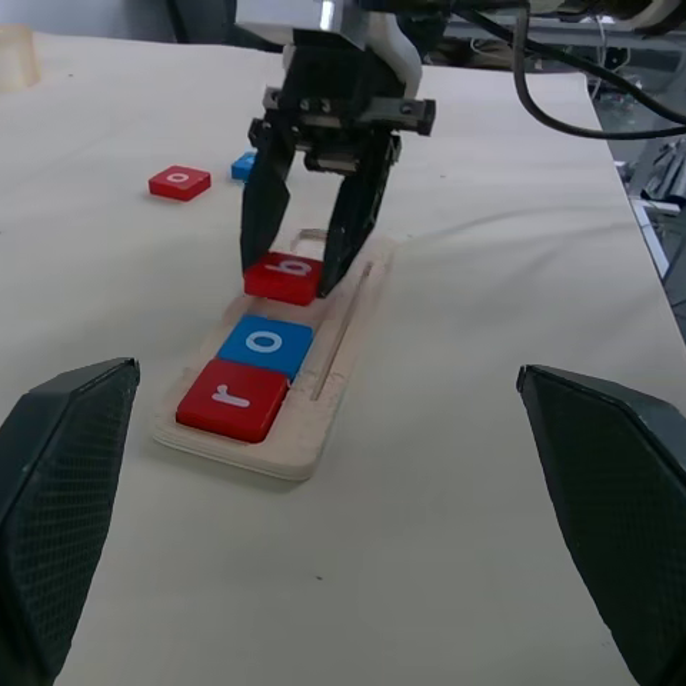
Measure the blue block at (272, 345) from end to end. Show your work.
Physical size ~ 3.0 cm
Edges: (231, 333), (305, 355)
Size in pixels = sqrt((305 - 231)**2 + (355 - 333)**2) = 77 px
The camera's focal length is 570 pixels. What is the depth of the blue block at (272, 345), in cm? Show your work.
Depth = focal length * physical size / size in pixels = 570 * 3.0 / 77 = 22.2 cm
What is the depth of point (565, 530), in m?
0.087
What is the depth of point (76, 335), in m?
0.232
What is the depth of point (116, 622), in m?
0.128
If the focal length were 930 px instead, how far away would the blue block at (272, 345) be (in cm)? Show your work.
Depth = focal length * physical size / size in pixels = 930 * 3.0 / 77 = 36.2 cm
